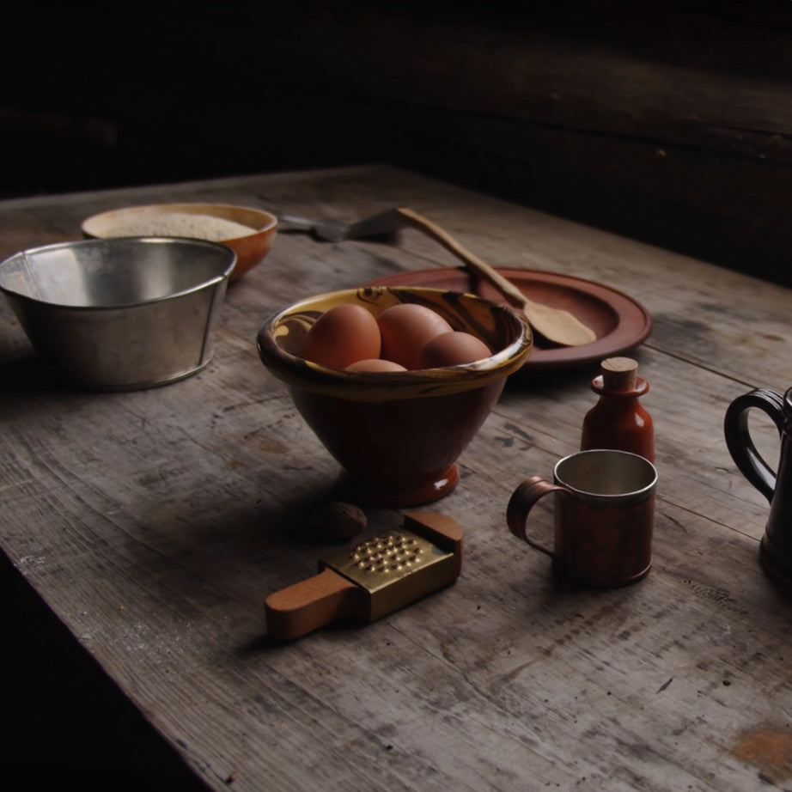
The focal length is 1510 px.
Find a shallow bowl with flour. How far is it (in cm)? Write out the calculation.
Location: (195, 226)
Edge pixels: (83, 221), (274, 234)
Size in pixels = sqrt((274 - 83)^2 + (234 - 221)^2) = 191 px
Physical size ≈ 17.8 cm
Distance from the camera = focal length * physical size / size in pixels = 1510 * 17.8 / 191 = 140.7 cm
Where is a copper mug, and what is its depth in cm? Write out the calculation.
Location: (594, 516)
Edge pixels: (532, 477), (650, 554)
Size in pixels = sqrt((650 - 532)^2 + (554 - 477)^2) = 141 px
Physical size ≈ 8.6 cm
Distance from the camera = focal length * physical size / size in pixels = 1510 * 8.6 / 141 = 92.1 cm
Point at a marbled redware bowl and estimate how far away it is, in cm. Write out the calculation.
Location: (399, 407)
Edge pixels: (295, 402), (520, 366)
Size in pixels = sqrt((520 - 295)^2 + (402 - 366)^2) = 228 px
Physical size ≈ 14.4 cm
Distance from the camera = focal length * physical size / size in pixels = 1510 * 14.4 / 228 = 95.4 cm
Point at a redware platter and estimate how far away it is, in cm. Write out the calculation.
Location: (556, 293)
Edge pixels: (368, 283), (648, 334)
Size in pixels = sqrt((648 - 368)^2 + (334 - 283)^2) = 285 px
Physical size ≈ 24.5 cm
Distance from the camera = focal length * physical size / size in pixels = 1510 * 24.5 / 285 = 129.8 cm
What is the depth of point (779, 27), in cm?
152.3
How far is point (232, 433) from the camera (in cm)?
110.9
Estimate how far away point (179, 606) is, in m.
0.91
